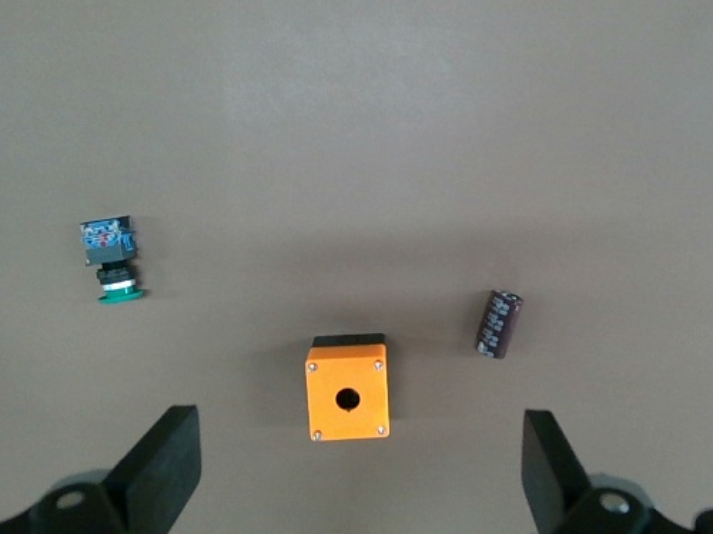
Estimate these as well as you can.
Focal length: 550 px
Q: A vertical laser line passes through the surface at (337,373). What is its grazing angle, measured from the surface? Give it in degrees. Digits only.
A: 86
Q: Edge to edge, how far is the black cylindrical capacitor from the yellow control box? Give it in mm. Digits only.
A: 91
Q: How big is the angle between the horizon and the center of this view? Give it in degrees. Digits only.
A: 77
